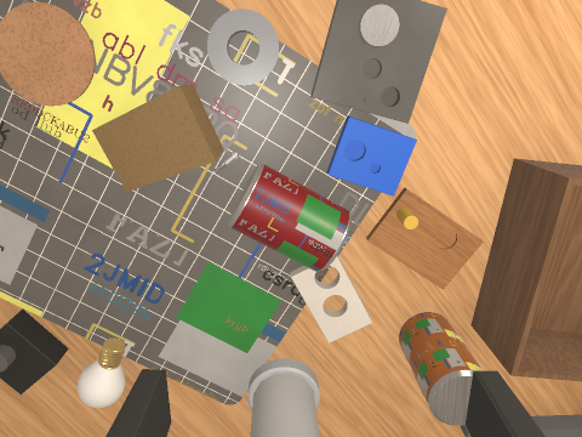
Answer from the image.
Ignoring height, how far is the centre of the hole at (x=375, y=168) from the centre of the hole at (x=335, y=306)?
7 in

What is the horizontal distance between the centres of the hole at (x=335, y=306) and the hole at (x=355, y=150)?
7 in

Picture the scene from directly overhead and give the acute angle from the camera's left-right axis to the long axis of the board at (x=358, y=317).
62°

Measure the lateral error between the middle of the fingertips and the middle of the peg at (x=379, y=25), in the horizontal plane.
7 in

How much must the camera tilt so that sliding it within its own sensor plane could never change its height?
18°

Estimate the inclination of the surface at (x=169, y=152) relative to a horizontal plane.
31°

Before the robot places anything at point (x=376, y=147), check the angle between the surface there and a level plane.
0°

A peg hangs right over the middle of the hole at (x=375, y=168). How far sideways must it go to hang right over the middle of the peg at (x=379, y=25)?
5 in

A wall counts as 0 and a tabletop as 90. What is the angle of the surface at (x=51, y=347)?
0°

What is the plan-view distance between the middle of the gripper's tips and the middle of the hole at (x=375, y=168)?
4 in

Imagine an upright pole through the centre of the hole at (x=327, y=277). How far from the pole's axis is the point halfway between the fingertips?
5 in

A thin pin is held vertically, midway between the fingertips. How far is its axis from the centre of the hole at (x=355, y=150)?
3 in

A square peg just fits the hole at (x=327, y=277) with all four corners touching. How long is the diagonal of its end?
1 in

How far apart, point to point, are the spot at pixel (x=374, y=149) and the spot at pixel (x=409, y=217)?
3 in

